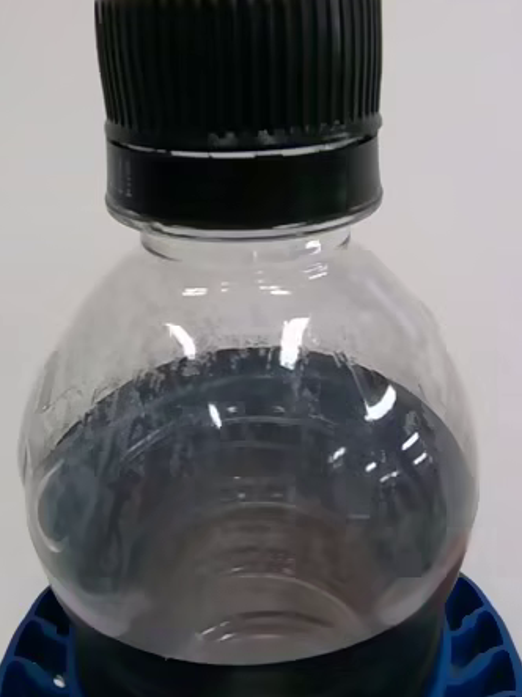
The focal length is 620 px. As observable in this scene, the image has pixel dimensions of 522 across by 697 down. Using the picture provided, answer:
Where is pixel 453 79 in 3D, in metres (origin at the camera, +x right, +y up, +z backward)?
(0.113, 0.157, -0.366)

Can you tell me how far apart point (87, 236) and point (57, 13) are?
4.68 inches

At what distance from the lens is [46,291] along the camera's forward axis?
364 millimetres

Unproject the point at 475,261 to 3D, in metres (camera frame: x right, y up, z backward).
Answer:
(0.133, 0.053, -0.383)

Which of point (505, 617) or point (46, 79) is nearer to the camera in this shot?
point (46, 79)

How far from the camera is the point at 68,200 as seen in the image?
0.36 m

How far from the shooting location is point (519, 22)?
14.31 inches

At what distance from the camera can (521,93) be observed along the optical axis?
371 millimetres

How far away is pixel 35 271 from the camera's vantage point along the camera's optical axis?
14.26 inches

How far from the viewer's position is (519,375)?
0.40 m

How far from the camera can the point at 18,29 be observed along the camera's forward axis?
342 millimetres

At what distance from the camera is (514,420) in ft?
1.31

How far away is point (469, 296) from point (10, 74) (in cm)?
29.5

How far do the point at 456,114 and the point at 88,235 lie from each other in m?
0.23

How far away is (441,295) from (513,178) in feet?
0.27

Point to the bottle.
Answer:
[252,502]
